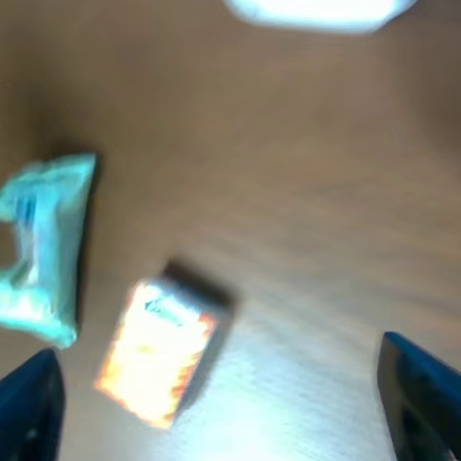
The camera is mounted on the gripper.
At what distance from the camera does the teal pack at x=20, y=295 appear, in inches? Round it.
11
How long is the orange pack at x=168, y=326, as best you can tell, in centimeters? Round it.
8
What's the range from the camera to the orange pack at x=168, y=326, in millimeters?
249
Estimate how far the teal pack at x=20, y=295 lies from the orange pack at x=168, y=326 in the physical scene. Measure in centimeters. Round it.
10
